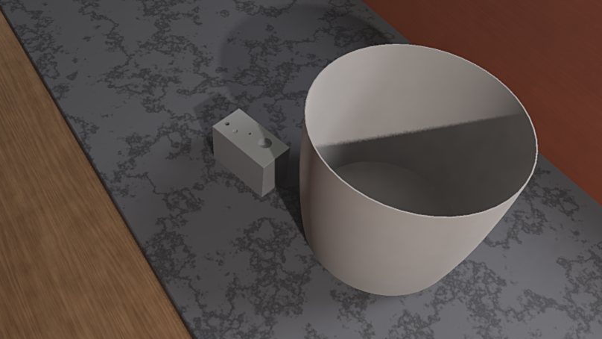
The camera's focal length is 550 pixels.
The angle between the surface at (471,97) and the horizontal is 88°.
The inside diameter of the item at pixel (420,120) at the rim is 25.3 centimetres.
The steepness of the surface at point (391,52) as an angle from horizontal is 89°.
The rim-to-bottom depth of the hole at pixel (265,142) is 0.9 centimetres.
